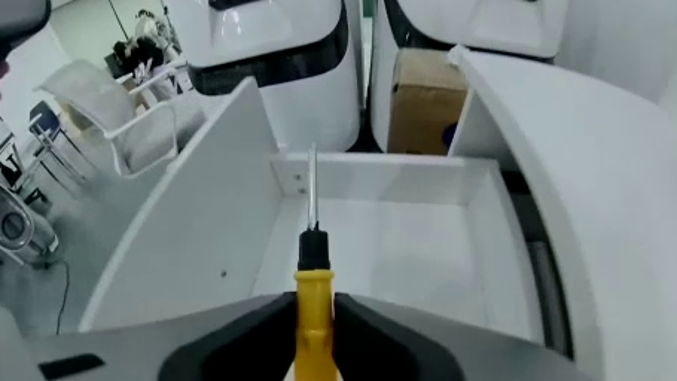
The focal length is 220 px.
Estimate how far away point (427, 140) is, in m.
0.40
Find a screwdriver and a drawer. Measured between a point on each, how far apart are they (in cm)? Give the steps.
Screwdriver: pixel (313, 375), depth ≈ 9.3 cm
Drawer: pixel (192, 203), depth ≈ 17.2 cm
Gap in the image plane ≈ 12.8 cm
Depth gap = 17.2 − 9.3 = 7.9 cm
Distance = √(gap in the image plane² + depth gap²) = √(12.8² + 7.9²) = 15.0 cm
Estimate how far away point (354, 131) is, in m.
0.90
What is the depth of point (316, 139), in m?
0.81
